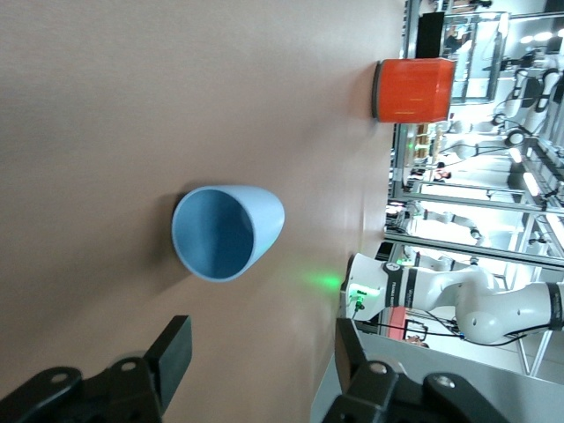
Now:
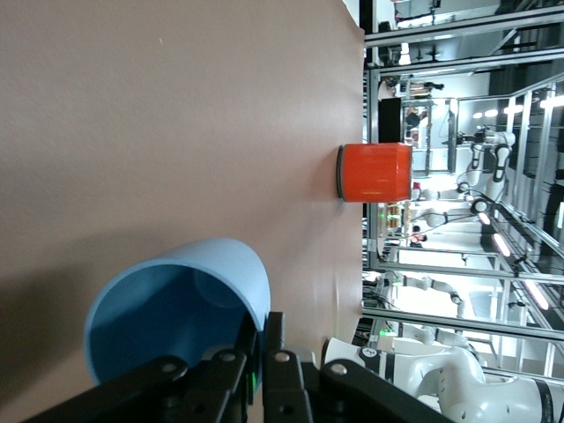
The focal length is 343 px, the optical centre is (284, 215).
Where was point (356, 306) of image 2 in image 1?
[379, 229]
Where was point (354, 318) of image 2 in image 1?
[377, 240]
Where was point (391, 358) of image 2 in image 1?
[413, 272]
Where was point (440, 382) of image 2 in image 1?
[457, 296]
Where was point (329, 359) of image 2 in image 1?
[354, 272]
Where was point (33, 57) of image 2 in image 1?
out of view
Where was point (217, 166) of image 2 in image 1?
[269, 62]
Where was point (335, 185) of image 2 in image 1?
[370, 104]
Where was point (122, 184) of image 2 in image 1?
[194, 64]
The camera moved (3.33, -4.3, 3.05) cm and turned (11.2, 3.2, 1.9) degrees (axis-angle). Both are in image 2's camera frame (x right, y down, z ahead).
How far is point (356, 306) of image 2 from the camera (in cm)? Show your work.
In image 1: (379, 229)
Lens distortion: small
With the camera's turn undone = (379, 229) rotated by (-11.2, -3.2, -1.9) degrees = (362, 294)
Disparity in y = 294 − 306 = -12 px
Pixels from centre = 294 − 215 = 79 px
Depth = (focal length × move down − pixels from centre × move ahead) ÷ disparity = (343 × (-4.3) − 79 × 3.05) ÷ (-12) = (-1474.9 − 240.95) ÷ (-12) = -1715.85 ÷ (-12) = 143.0 cm
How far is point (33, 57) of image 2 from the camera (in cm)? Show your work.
In image 1: out of view, so can't triangulate
Estimated depth ≈ 20.6 cm
